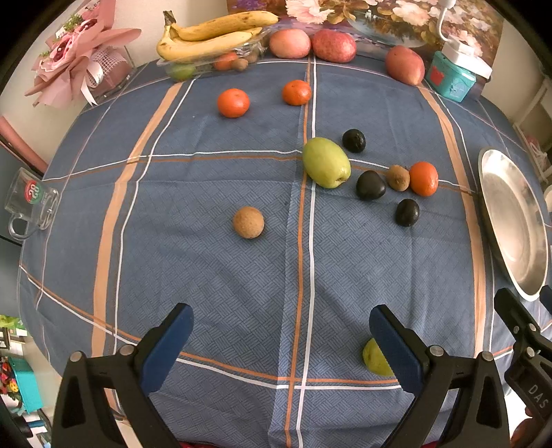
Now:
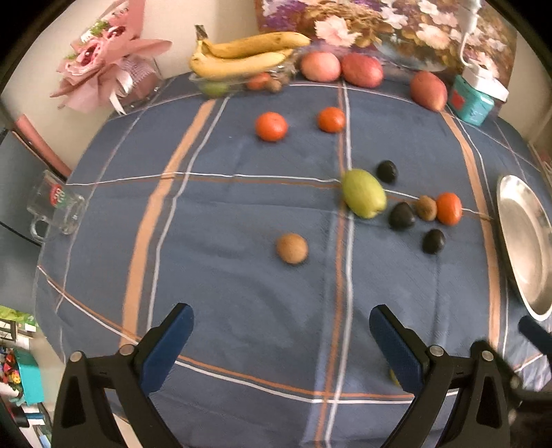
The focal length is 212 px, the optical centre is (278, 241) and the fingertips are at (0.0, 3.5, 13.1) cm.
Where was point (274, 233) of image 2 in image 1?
[231, 208]
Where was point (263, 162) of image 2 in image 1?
[224, 138]
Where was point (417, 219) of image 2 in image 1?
[388, 188]
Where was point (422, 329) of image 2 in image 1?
[398, 308]
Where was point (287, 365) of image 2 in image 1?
[249, 348]
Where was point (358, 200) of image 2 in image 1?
[320, 169]
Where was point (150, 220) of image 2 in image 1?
[116, 206]
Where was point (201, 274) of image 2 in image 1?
[162, 255]
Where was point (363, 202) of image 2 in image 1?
[325, 170]
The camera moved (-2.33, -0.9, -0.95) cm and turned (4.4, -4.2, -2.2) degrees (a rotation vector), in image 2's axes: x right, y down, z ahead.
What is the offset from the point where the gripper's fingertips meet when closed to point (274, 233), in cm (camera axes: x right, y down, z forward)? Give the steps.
Match in image 1: (231, 208)
Lens distortion: small
Corrected for the turn = (231, 208) rotated by (-4.4, 4.2, 2.2) degrees = (248, 223)
Shift in x = 248 - 274 = -26 px
Pixels from centre = 248 - 278 = -30 px
Depth = (focal length * move right - pixels from centre * move ahead) / shift = (212 * (-2.33) - (-30) * (-0.95)) / (-26) = (-493.96 - 28.5) / (-26) = -522.46 / (-26) = 20.1 cm
Right of the camera = (x - centre x) * depth / focal length = (274 - 278) * 20.1 / 212 = -0.4 cm
Down from the camera = (y - centre y) * depth / focal length = (233 - 241) * 20.1 / 212 = -0.8 cm
Offset = (right, down, depth) - fingertips = (-0.4, -0.8, 20.1) - (0.0, 3.5, 13.1) = (-0.4, -4.3, 7.0) cm
If I closed now, would that point be between the fingertips? no
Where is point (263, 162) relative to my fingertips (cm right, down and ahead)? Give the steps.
Match in image 1: (224, 138)
Lens distortion: too large to triangulate
Estimated depth: about 23.5 cm
Right of the camera: about -1.8 cm
Down from the camera: about -9.2 cm
Offset = (right, down, depth) - fingertips = (-1.8, -9.2, 23.5) - (0.0, 3.5, 13.1) = (-1.8, -12.7, 10.4) cm
If I closed now, would that point be between the fingertips? no
